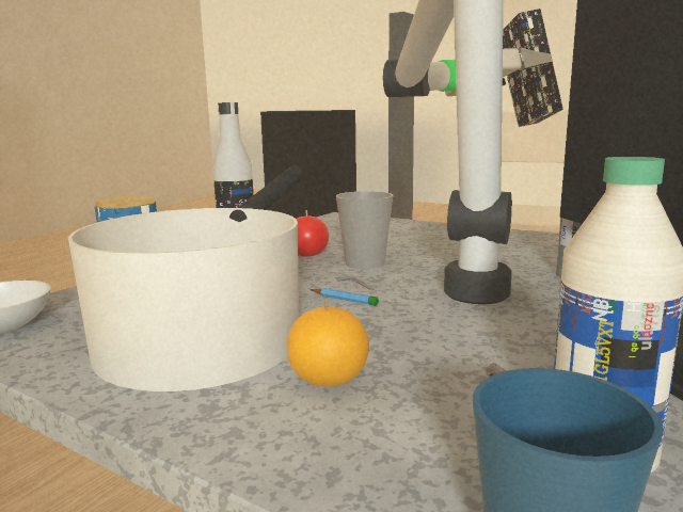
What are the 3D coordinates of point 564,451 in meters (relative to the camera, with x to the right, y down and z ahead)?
(0.110, 0.097, 0.272)

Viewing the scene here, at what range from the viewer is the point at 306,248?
0.817m

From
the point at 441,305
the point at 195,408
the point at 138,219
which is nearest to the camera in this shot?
the point at 195,408

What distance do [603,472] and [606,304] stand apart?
0.127 metres

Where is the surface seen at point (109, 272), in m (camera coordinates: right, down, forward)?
(-0.177, 0.013, 0.420)

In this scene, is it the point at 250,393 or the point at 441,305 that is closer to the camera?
the point at 250,393

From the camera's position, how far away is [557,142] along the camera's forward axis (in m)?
2.237

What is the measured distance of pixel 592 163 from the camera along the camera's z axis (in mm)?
606

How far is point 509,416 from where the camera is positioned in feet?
0.888

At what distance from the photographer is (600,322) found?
310mm

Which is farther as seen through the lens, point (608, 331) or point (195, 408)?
point (195, 408)

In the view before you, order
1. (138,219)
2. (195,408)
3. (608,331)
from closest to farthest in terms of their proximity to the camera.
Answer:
(608,331) < (195,408) < (138,219)

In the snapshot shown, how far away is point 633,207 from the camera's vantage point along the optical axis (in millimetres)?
303

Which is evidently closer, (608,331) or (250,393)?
(608,331)

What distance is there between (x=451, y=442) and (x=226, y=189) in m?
0.581

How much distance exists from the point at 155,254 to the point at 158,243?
0.190 m

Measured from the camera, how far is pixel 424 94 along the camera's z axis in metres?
0.864

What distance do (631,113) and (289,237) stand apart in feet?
1.186

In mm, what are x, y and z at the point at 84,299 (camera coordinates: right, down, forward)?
(-210, 35, 449)

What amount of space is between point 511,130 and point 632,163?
212.9cm

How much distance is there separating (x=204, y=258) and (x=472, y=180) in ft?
1.012

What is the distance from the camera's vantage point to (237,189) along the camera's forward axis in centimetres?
84.0

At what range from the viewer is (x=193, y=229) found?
0.601m
